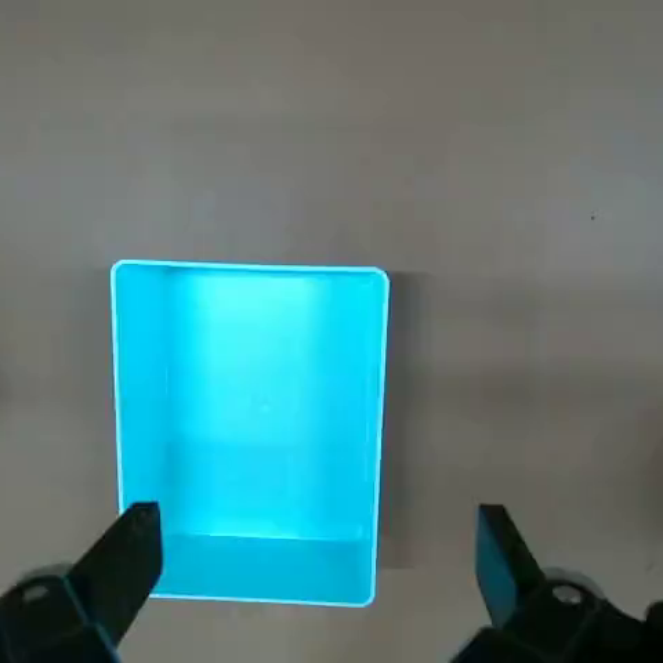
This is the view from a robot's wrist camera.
[request] What is the lateral distance, with direction, from the gripper tips to the blue tray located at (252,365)? Answer in mm. Leave out the unit. Count left as positive.
[reply] 104
